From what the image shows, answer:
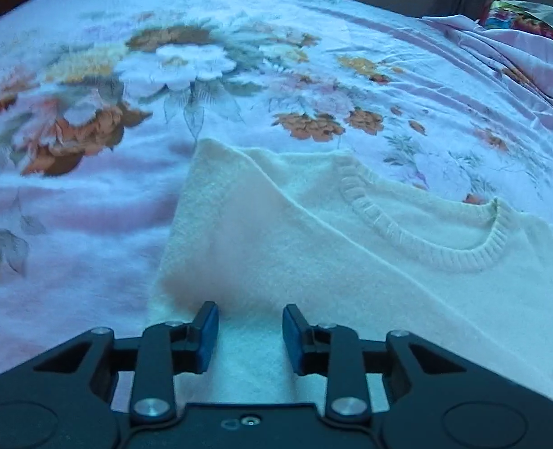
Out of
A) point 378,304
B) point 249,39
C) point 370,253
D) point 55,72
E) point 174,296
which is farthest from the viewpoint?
point 249,39

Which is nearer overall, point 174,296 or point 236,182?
point 174,296

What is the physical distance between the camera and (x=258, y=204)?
20.1 cm

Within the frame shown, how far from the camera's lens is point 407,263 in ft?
0.68

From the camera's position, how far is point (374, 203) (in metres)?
0.23

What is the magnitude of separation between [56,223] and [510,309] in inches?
12.80

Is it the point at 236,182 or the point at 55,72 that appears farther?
the point at 55,72

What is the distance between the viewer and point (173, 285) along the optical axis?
0.16m

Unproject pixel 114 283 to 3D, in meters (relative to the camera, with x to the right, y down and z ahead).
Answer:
(-0.089, 0.033, 0.169)

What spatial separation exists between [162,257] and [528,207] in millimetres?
357

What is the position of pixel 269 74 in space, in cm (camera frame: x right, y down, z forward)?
(-0.5, -16.6, 34.6)

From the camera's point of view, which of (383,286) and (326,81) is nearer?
(383,286)

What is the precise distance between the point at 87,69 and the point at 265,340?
0.36 metres

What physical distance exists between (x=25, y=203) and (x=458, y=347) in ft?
1.00

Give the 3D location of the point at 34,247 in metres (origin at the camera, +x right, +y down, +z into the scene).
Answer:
(-0.152, 0.014, 0.172)

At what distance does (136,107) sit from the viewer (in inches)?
10.73

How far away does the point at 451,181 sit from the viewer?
28.7 cm

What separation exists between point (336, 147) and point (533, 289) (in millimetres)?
211

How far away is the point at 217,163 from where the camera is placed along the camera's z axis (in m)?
0.20

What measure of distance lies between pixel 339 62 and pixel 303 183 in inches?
10.91

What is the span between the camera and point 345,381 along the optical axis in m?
0.07

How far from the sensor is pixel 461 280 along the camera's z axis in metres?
0.21

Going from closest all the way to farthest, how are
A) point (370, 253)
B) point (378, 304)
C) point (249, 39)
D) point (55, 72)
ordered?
point (378, 304) → point (370, 253) → point (55, 72) → point (249, 39)
